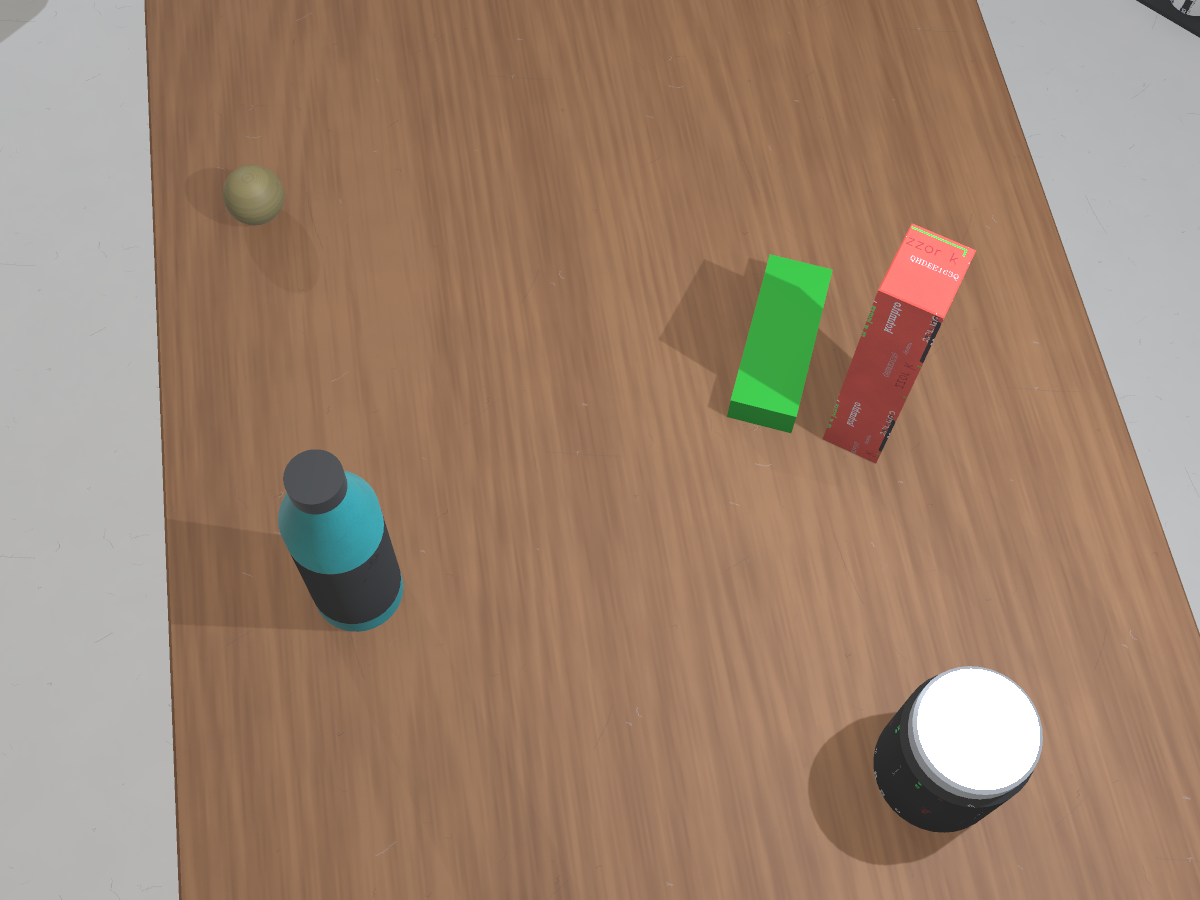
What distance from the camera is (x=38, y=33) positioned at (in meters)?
1.885

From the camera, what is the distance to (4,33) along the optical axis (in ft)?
6.180

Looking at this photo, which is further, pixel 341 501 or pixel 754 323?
pixel 754 323

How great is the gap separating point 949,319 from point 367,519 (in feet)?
1.395

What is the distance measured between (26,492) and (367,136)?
819 millimetres

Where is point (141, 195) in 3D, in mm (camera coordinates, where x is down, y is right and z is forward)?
(-316, -570, 1780)

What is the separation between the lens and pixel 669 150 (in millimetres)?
1003

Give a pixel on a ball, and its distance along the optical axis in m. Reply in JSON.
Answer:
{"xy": [253, 195], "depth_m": 0.938}

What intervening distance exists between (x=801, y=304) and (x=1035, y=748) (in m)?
0.327

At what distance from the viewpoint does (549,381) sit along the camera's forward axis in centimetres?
92.4

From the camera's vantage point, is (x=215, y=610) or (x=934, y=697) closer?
(x=934, y=697)

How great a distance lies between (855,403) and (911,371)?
64 millimetres

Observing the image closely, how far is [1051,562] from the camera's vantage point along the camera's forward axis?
0.878 meters

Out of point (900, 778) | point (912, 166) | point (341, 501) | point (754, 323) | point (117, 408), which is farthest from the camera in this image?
point (117, 408)

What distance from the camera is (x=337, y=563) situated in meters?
0.748

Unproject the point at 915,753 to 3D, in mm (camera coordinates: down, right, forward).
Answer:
(156, 162, 737)

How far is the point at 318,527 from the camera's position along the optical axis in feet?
2.387

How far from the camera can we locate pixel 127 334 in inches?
66.82

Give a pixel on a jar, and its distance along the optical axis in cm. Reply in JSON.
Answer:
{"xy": [958, 749], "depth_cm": 72.9}
